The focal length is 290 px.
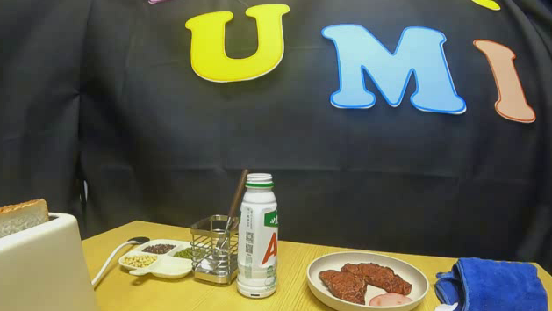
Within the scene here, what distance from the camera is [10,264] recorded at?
0.490 feet

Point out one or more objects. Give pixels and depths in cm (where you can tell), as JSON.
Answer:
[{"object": "white bottle", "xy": [258, 236], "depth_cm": 38.6}, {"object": "folded blue cloth", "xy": [492, 295]}, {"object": "wire holder", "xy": [214, 249]}, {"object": "white toaster", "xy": [3, 307], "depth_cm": 12.5}]

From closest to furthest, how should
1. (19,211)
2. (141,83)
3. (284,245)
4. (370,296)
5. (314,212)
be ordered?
(19,211) → (370,296) → (284,245) → (314,212) → (141,83)

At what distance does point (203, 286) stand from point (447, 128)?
68.2cm

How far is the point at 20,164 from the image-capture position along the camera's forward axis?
65.1cm

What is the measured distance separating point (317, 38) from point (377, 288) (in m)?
0.69

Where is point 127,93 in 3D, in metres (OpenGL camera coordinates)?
(-0.468, 0.263, -0.851)

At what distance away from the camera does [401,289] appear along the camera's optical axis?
1.246 ft

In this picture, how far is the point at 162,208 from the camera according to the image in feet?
2.69

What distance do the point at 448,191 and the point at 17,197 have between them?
123.1cm

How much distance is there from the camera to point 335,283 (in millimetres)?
403

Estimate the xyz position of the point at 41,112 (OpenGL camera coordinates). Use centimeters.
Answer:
(-76.2, 23.6, -73.7)

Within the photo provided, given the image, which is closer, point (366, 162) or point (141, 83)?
point (366, 162)

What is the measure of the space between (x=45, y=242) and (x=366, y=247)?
67.7cm

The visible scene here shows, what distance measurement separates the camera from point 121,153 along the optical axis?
0.86 m

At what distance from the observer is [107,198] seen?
2.889ft

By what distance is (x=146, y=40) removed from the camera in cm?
84.4

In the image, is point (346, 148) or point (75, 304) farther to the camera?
point (346, 148)
